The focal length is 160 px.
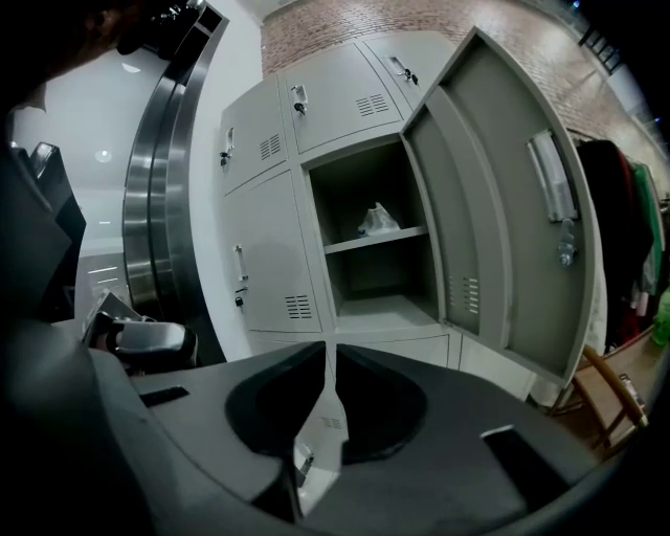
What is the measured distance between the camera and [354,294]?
710mm

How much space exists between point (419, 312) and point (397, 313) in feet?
0.197

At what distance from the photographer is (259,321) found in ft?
1.491

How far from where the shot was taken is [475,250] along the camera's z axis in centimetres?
19.4

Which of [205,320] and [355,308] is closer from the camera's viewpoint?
[205,320]

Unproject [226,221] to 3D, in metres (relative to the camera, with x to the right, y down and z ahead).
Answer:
(-0.351, -0.149, 0.452)

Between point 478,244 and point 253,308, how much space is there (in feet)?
1.840

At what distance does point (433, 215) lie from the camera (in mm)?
274

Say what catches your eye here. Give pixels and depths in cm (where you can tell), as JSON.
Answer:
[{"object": "steel column", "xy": [157, 177]}, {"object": "open locker", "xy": [366, 242], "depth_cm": 37.3}]

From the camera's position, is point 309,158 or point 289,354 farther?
point 309,158

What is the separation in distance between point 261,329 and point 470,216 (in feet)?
1.907

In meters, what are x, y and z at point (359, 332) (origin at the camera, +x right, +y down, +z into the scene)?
(0.062, 0.156, 0.354)

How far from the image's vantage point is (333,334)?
37.5cm

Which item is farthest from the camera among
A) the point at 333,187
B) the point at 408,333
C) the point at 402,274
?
the point at 402,274

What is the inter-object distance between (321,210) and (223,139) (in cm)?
48.6

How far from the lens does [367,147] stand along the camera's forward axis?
310mm

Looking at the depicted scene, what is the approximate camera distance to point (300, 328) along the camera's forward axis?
1.326ft

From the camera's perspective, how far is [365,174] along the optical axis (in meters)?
0.491
